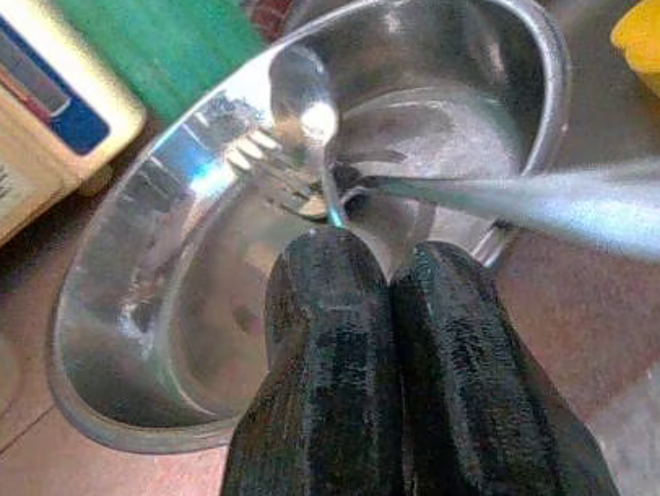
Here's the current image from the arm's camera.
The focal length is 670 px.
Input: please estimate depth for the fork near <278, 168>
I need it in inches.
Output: 9.1 in
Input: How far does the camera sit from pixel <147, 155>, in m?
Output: 0.241 m
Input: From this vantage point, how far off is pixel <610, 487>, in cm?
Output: 6.1 cm
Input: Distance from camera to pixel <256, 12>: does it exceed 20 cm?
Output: Yes
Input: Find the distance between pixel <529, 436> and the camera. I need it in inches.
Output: 2.4 in
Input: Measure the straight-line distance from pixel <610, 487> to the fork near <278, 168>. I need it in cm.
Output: 18.3 cm
